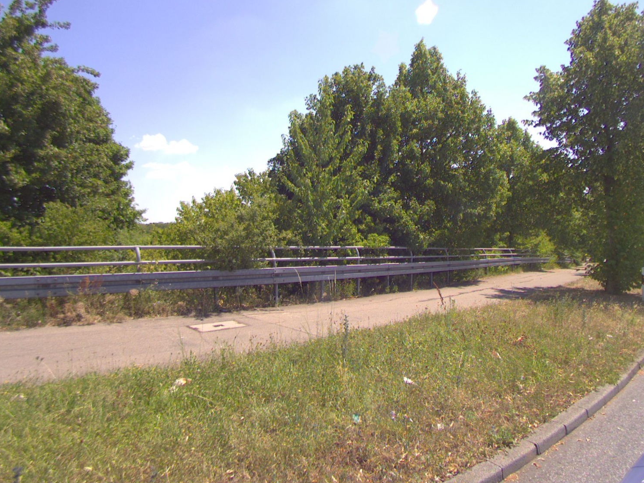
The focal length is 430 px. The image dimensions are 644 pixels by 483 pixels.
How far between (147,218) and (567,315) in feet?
39.8

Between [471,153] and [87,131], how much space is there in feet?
39.1

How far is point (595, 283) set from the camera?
14812mm

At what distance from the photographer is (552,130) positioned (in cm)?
1275

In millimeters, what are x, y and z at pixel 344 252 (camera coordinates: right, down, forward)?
(546, 269, 10625)

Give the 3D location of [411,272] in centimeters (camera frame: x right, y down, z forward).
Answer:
(262, 87, 1271)

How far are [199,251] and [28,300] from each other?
10.6 feet

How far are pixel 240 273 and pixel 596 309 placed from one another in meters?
6.83

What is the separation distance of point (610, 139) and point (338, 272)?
8.70 metres

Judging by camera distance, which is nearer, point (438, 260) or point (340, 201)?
point (340, 201)

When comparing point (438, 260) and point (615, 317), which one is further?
point (438, 260)

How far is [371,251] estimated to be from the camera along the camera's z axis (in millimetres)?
11788

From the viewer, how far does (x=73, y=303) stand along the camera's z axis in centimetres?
630

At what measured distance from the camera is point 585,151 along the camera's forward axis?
12.7 meters

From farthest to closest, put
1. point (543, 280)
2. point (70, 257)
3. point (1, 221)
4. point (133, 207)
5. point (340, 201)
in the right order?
point (543, 280) > point (133, 207) > point (340, 201) > point (1, 221) > point (70, 257)

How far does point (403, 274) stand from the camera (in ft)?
40.1

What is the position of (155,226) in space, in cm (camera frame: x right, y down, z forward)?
(-401, -34, 1029)

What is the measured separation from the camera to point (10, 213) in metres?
8.50

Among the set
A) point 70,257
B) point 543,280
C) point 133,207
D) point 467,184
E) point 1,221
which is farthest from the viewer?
point 543,280

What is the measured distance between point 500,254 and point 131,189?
1664cm

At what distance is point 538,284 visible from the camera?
14200 millimetres

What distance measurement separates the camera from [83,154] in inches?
379

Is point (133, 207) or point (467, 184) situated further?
point (467, 184)
